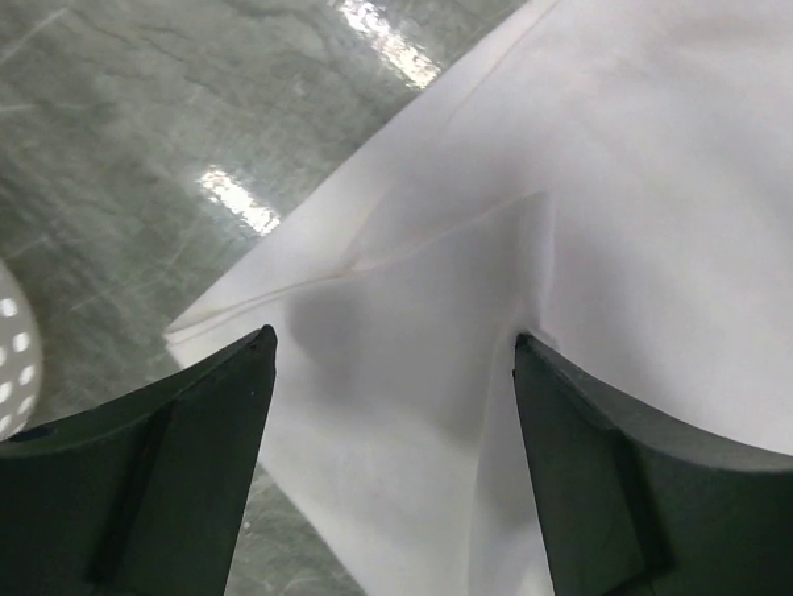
What distance is the cloth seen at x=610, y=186 from the camera at?
[A] 9.7 centimetres
[B] 15.4 centimetres
[B]

Relative to the TCP, is the cloth off to the right?
[A] Yes
[B] No
[A]

